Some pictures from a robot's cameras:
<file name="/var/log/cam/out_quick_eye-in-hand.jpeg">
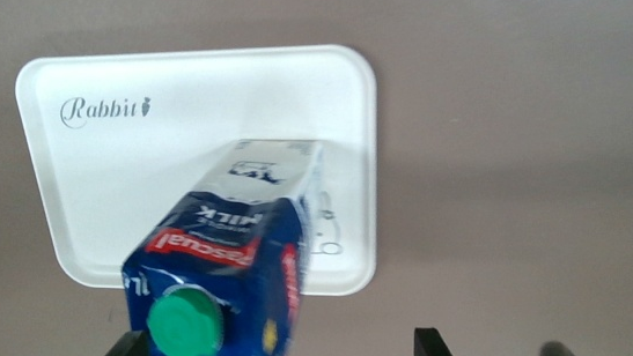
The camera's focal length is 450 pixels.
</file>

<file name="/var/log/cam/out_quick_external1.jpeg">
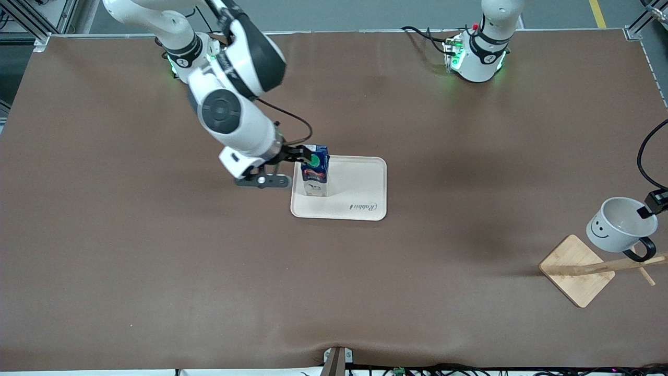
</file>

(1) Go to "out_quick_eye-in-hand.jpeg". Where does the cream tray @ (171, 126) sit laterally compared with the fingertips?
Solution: 10.6 cm left.
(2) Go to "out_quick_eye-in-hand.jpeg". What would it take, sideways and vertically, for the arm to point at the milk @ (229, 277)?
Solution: 2.4 cm left / 1.2 cm up.
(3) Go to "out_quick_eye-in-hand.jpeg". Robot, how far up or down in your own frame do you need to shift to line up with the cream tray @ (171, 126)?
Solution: 7.4 cm up.
